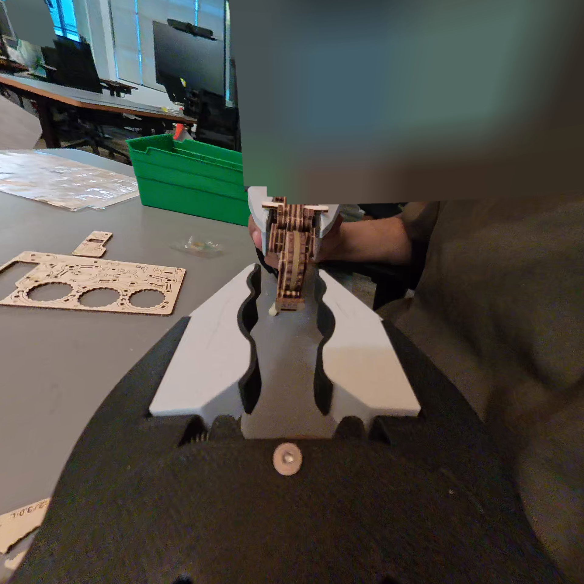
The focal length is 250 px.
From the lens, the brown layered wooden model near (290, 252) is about 133 millimetres away.
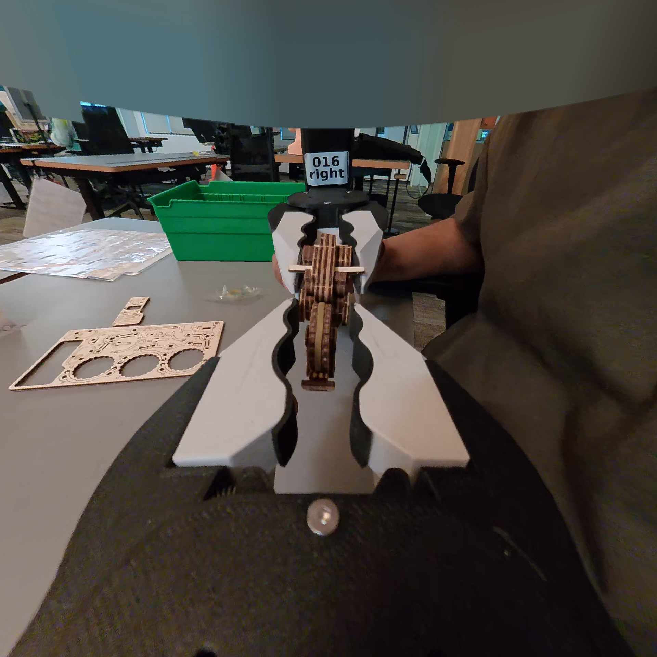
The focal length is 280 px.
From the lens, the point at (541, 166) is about 191 millimetres away.
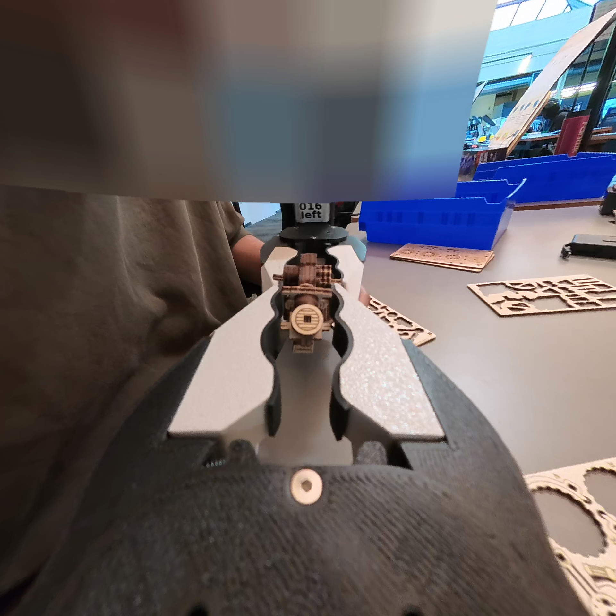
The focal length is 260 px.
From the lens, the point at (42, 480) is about 145 millimetres away.
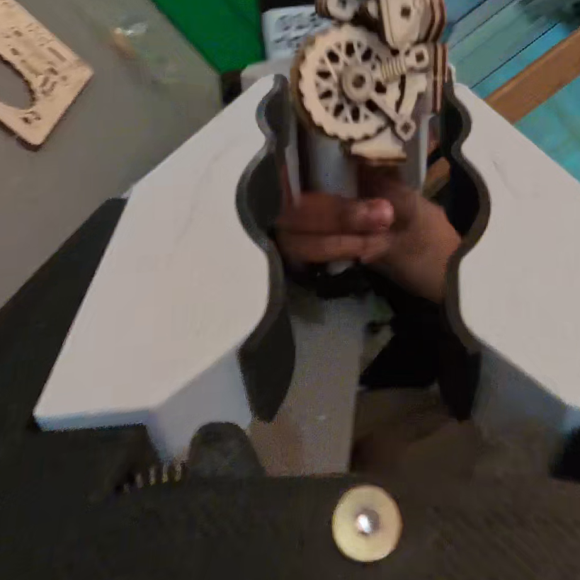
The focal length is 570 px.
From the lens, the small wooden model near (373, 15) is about 140 millimetres away.
